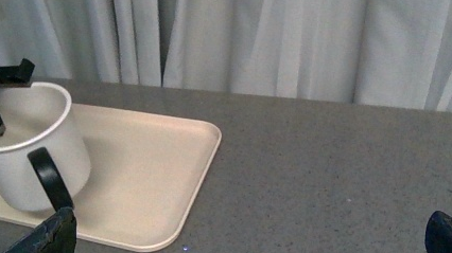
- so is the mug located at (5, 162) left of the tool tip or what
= yes
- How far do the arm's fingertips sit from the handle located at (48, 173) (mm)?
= 290
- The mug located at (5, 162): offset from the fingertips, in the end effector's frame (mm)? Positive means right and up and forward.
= (-189, -136, 220)
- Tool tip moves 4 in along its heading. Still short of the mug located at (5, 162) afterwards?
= yes
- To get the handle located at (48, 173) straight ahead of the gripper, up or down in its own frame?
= down
